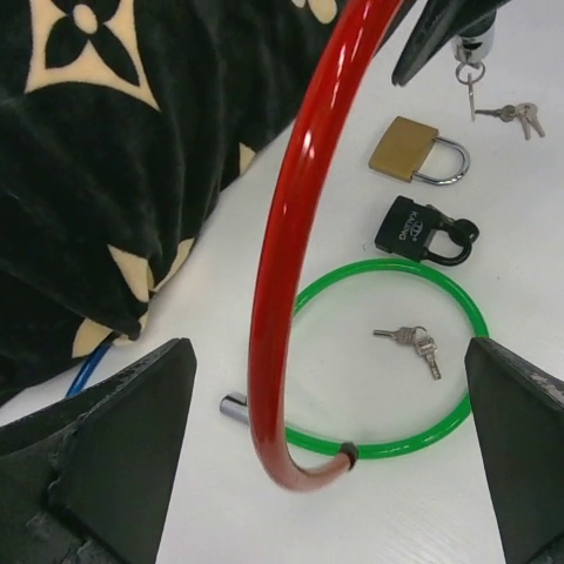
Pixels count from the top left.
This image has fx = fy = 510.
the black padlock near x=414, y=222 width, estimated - 0.054 meters
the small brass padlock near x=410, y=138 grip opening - 0.057 meters
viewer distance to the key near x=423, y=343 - 0.473 meters
